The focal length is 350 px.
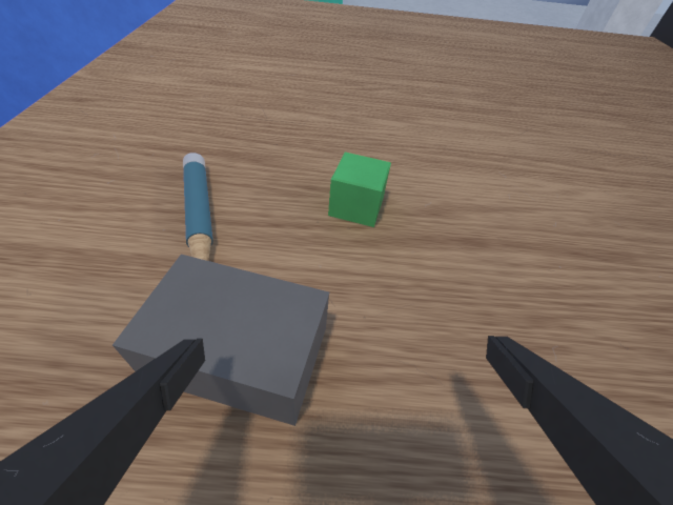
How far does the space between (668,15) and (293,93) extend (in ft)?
2.28

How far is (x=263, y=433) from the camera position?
0.15 m

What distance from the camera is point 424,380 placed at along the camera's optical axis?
0.576ft

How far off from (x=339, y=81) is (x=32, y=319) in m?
0.36

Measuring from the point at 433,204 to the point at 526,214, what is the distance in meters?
0.07

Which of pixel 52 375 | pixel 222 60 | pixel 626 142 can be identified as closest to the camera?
pixel 52 375

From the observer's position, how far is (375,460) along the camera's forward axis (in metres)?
0.15

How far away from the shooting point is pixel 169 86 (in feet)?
1.19

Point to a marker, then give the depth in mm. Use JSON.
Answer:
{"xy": [197, 206], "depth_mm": 224}

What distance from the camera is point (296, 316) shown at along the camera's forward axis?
155 millimetres

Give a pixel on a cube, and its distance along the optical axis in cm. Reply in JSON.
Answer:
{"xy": [358, 188], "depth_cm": 22.5}

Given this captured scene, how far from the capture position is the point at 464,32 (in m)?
0.56

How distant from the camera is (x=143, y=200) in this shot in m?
0.25

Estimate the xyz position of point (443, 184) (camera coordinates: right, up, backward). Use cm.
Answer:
(8.7, 5.5, -28.6)

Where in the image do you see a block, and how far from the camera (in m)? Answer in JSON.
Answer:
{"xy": [236, 332], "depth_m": 0.147}

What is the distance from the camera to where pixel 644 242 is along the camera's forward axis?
25.7 cm

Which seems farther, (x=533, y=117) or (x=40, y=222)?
(x=533, y=117)

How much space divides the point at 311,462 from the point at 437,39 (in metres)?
0.58

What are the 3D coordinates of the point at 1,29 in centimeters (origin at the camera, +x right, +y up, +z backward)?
(-83.0, 55.1, -86.8)

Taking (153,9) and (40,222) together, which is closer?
(40,222)
